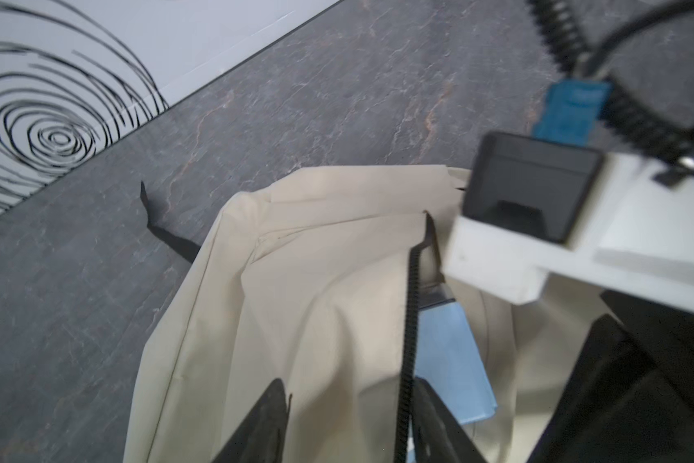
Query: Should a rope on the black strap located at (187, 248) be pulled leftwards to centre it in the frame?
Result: no
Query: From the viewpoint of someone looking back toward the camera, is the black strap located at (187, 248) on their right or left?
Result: right
